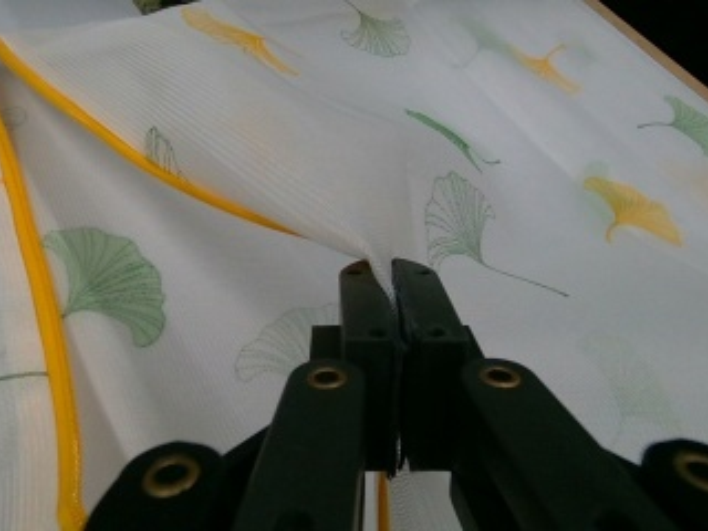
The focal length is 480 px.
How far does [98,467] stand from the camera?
0.136 meters

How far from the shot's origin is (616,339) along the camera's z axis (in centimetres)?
21.5

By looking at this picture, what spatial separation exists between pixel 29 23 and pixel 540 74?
296 millimetres

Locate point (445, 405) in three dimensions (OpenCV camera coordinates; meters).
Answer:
(0.015, 0.023, 0.079)

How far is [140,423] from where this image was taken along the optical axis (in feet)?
0.476

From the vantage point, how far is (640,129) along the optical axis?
320 mm

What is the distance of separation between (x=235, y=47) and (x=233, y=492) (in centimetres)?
23.4

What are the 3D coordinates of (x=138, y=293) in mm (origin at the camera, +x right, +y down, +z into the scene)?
(-76, 10, 167)

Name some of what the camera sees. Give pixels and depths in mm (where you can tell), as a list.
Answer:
- zipper (43, 310): 154 mm
- bag (319, 186)

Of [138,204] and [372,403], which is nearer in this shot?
[372,403]

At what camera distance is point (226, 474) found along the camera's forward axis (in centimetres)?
5.9

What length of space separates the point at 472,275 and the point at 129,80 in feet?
0.563

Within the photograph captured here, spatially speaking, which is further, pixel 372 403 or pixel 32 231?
pixel 32 231

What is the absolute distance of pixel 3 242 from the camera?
16.3cm

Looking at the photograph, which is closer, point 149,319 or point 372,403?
point 372,403

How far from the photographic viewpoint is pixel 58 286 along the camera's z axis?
0.160 metres

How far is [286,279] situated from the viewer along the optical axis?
0.608ft

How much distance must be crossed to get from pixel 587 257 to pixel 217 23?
22.5 centimetres
